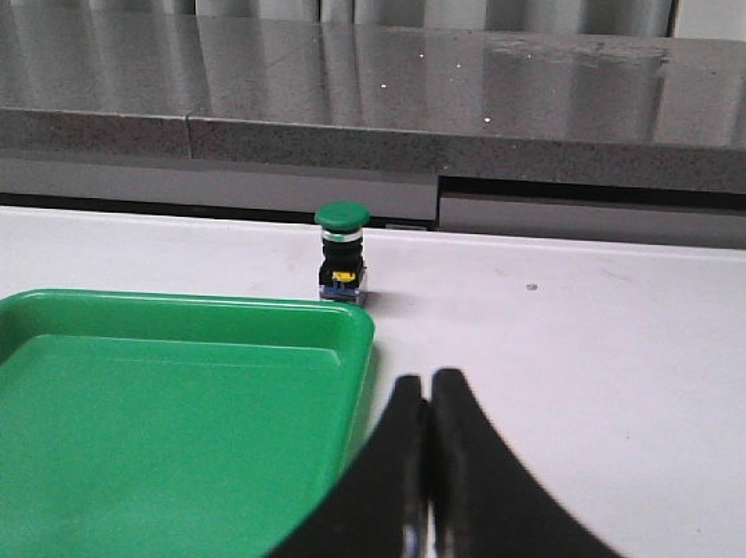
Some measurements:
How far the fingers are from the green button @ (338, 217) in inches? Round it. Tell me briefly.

14in in a straight line.

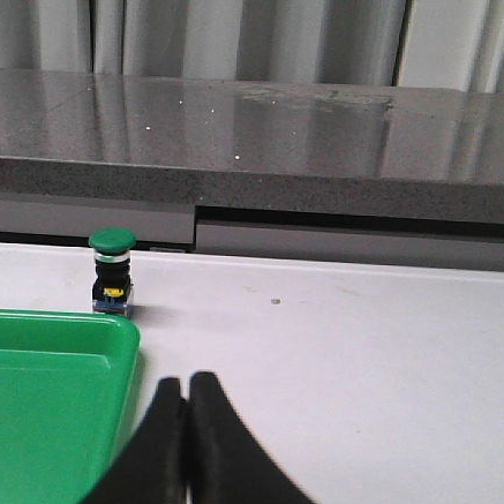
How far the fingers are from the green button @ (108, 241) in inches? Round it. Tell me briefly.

14in in a straight line.

